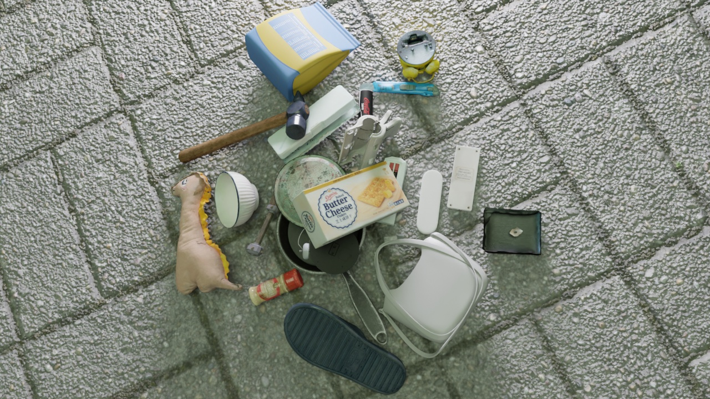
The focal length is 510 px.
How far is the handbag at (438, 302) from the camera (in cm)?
98.9
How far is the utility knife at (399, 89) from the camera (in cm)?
111.3
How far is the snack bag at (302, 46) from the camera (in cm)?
112.3
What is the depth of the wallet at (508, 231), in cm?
101.3
